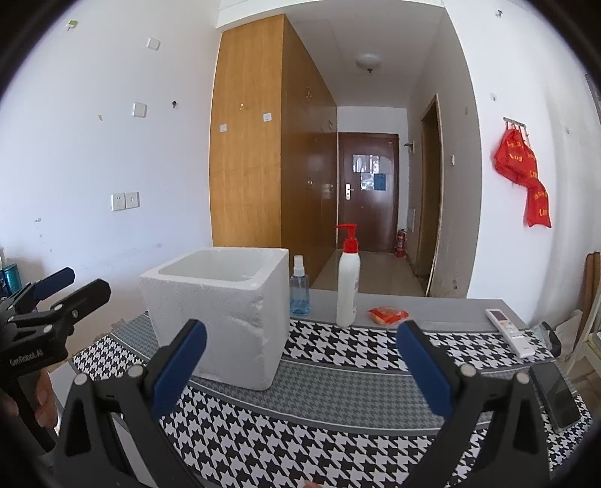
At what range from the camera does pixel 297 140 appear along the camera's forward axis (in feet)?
5.454

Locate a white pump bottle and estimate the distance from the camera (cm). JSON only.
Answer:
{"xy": [348, 278], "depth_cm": 40.9}

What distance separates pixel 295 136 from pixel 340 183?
7.333 ft

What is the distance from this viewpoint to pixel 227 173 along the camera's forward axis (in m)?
1.536

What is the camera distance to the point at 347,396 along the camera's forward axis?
0.872 ft

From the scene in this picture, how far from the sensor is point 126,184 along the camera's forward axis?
36.02 inches

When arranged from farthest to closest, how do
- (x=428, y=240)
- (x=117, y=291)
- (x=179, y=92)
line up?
(x=428, y=240) → (x=179, y=92) → (x=117, y=291)

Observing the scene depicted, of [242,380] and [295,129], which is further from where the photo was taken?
[295,129]

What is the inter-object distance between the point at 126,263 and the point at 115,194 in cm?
37.3

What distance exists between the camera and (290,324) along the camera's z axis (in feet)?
1.476

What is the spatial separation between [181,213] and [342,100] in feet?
10.367

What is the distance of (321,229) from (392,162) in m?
1.838

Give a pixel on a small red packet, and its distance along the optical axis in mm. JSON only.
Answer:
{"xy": [388, 314], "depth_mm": 429}

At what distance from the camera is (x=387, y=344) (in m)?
0.371

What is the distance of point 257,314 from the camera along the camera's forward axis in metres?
0.242

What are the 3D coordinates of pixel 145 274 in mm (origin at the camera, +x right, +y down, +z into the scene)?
(-211, 26, 259)

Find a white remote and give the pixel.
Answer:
(510, 330)

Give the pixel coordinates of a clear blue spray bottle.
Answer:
(299, 287)

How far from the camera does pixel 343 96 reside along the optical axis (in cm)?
289.0

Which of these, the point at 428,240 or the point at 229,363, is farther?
the point at 428,240

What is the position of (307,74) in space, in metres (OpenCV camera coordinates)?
(0.061, -1.757, 1.725)
